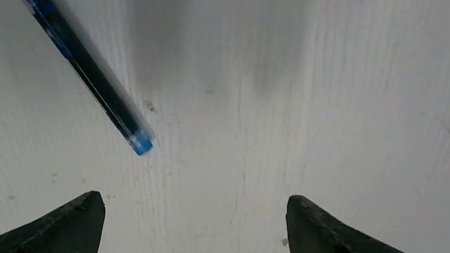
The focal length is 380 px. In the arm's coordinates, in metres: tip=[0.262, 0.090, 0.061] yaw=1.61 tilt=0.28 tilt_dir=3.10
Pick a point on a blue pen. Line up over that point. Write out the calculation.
Blue pen: pixel (46, 15)
Going straight down, the gripper lands at: (194, 132)
Error right in the picture ~ -0.058 m
Error up in the picture ~ 0.059 m
Picture right, in the arm's axes = (cos(yaw), sin(yaw)) = (cos(1.61), sin(1.61)) = (-0.039, 0.999)
Picture up, in the arm's axes = (-sin(yaw), cos(yaw)) = (-0.999, -0.039)
Move = error right * picture right + error up * picture up = -0.058 * (-0.039, 0.999) + 0.059 * (-0.999, -0.039) = (-0.057, -0.060) m
New position = tip + move = (0.262, 0.090) + (-0.057, -0.060) = (0.205, 0.030) m
Distance to move = sqrt((-0.057)**2 + (-0.060)**2) = 0.083 m
Lined up before the move (within 0.02 m)? 0.083 >= 0.02, so no
